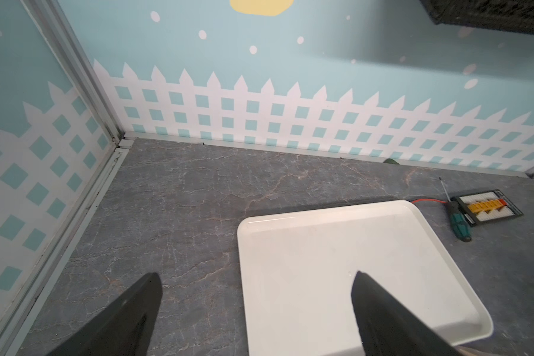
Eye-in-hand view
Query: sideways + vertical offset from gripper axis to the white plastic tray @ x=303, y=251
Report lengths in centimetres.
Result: Right by 9.2 centimetres, down by 20.0 centimetres.
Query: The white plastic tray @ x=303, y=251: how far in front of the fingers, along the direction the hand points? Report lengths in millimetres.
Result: 206 millimetres.
